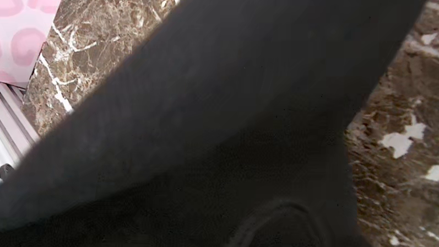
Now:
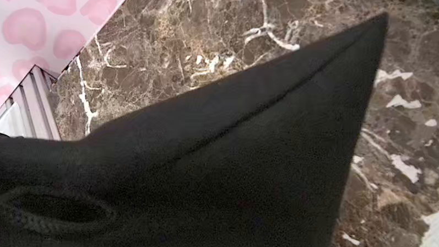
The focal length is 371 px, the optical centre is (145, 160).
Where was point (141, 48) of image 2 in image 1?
[107, 15]
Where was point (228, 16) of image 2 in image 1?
out of view
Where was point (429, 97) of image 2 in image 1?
out of view
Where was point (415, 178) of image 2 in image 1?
out of view
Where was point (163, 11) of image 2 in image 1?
out of view
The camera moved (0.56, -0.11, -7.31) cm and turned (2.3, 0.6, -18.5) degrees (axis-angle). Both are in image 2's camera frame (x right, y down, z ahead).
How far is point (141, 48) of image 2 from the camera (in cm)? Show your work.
Match in image 1: (107, 15)
Lens distortion: small, but non-square pixels can throw off triangulation
Depth by eye ≈ 49.2 cm
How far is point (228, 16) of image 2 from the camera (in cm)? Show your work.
Match in image 1: out of view, so can't triangulate
Depth by eye ≈ 41.5 cm
